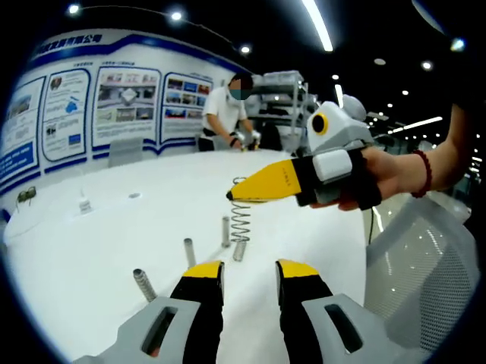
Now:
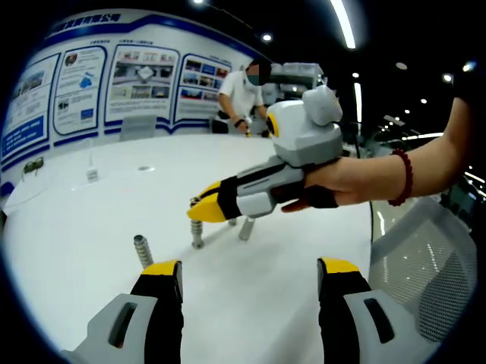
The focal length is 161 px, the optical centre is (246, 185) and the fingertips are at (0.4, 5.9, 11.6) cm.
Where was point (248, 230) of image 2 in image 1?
[242, 250]
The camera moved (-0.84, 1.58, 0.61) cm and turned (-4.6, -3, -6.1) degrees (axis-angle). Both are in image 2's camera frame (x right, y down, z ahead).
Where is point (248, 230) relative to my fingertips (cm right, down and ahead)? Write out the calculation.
Match in image 1: (242, 250)
Lens distortion: small
Corrected for the turn = (242, 250) rotated by (4.6, 3, 6.1) degrees = (244, 235)
Disparity in y = 235 - 230 = 5 px, too small to triangulate
Depth by eye ≈ 25.0 cm
Right of the camera = (x - centre x) × depth / focal length = (248 - 246) × 25.0 / 161 = 0.3 cm
Down from the camera = (y - centre y) × depth / focal length = (230 - 185) × 25.0 / 161 = 7.0 cm
Offset = (right, down, depth) - fingertips = (0.3, 7.0, 25.0) - (0.4, 5.9, 11.6) = (-0.1, 1.1, 13.4) cm
Would the fingertips close on that exact spot? no
